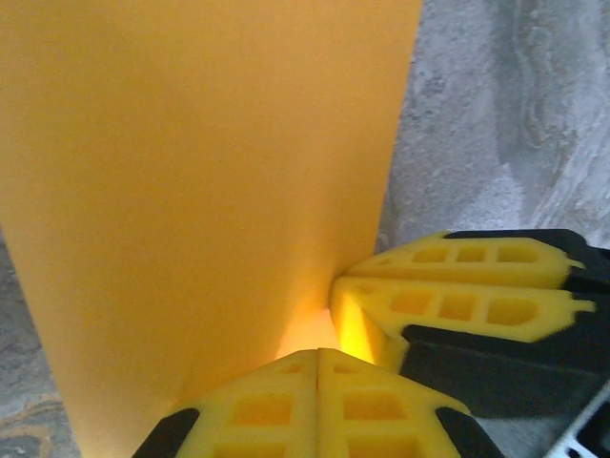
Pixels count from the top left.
Give me the range from the camera to the black carrier at (170, 436). Measure in cm.

I'd say 5.6 cm.

Work out how far the surface at (317, 176) is from the camera's viewpoint. Measure in cm.

Estimated at 9.5 cm.

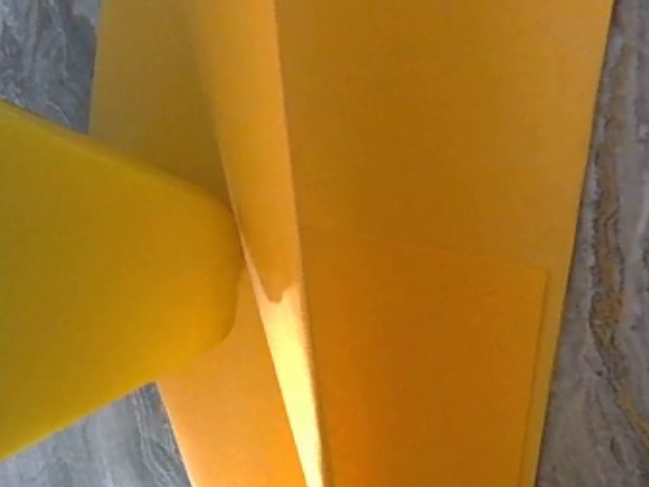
Give me the range from the camera to the surface at (314, 168). Measure in cm.

I'd say 10.5 cm.

Work out how far the paper at (426, 193) is from the camera's viewpoint. Measure in cm.

Estimated at 9.5 cm.

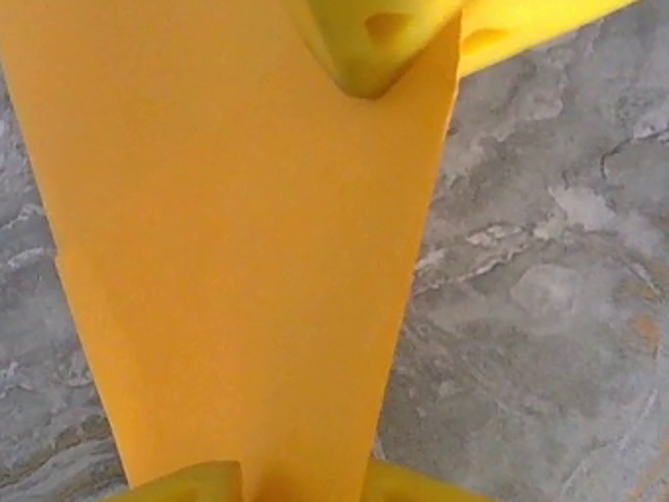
Give me the range from the camera to the paper at (227, 233). Measure in cm.

I'd say 11.3 cm.

Work out how far the surface at (451, 345) is from the camera's viewpoint. Measure in cm.

Estimated at 11.6 cm.

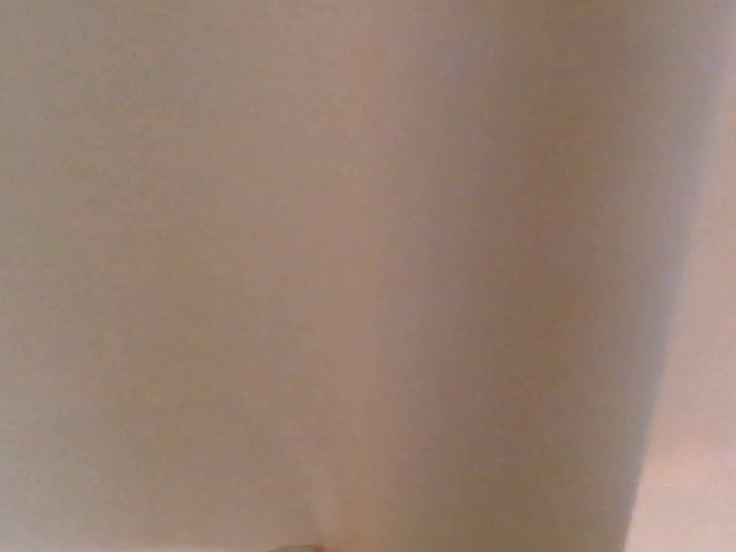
Give me the range from the camera to the surface at (457, 66). Measure in cm.

I'd say 6.7 cm.

Work out how far the sheet at (486, 256) is from the camera's viewpoint. Measure in cm.

Estimated at 6.9 cm.

